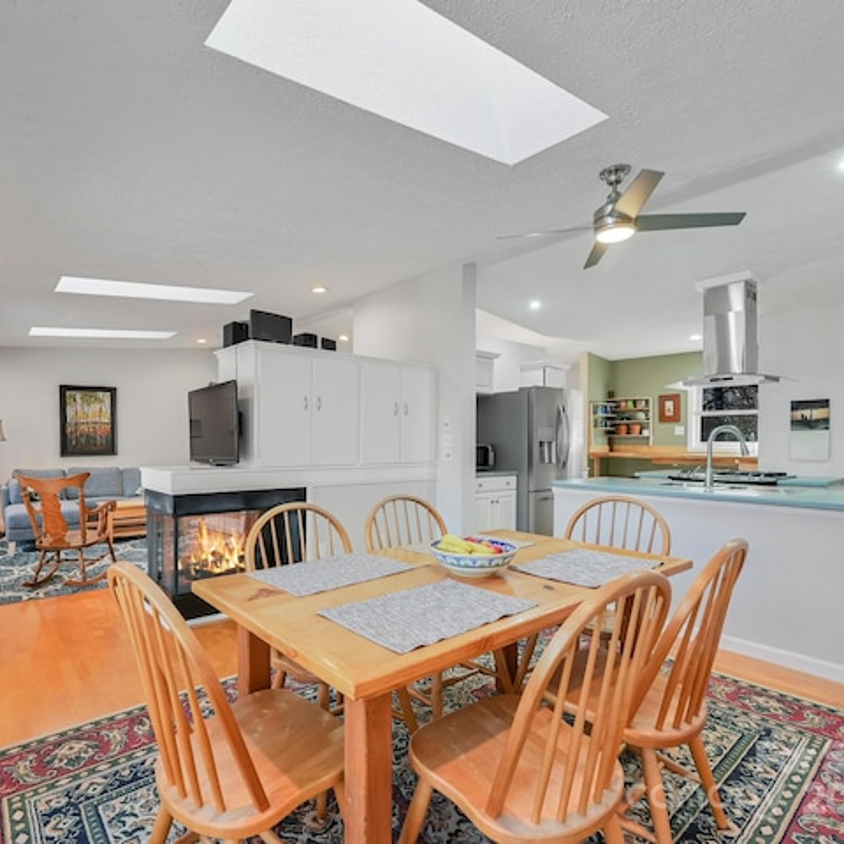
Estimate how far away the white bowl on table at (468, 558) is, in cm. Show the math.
Opposite edges: (429, 548), (515, 554)
Physical size ~ 27.4 cm
Apparent size = sqrt((515 - 429)**2 + (554 - 548)**2) = 86 px
Focal length ~ 550 px
Distance = focal length * physical size / apparent size = 550 * 27.4 / 86 = 175.2 cm
